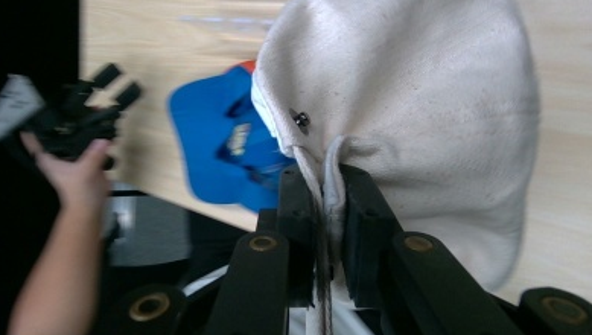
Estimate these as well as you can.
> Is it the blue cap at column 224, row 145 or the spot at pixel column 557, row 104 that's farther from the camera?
blue cap at column 224, row 145
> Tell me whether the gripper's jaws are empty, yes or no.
No, they're holding fabric.
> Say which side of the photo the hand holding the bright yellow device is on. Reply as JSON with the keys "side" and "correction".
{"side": "left", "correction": "The device in the hand is mostly black, not bright yellow."}
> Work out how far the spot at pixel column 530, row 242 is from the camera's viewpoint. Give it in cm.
30.6
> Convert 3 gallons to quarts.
12 quarts
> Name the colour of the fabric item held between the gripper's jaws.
Off-white
